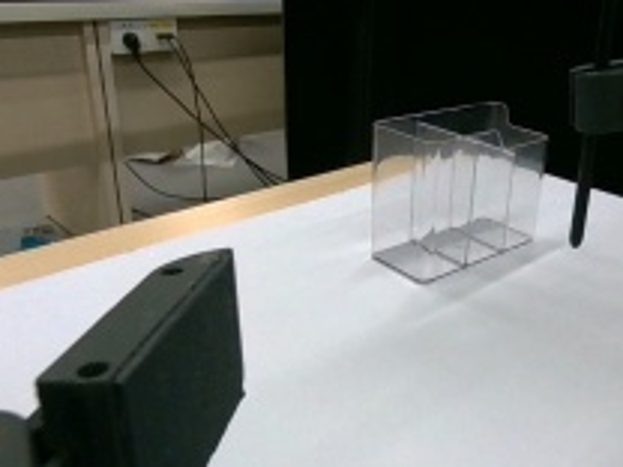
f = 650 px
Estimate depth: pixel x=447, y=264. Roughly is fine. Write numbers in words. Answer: Forty-five centimetres
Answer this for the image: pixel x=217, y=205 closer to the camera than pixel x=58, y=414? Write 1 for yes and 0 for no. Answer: 0
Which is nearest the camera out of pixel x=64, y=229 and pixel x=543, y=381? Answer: Pixel x=543, y=381
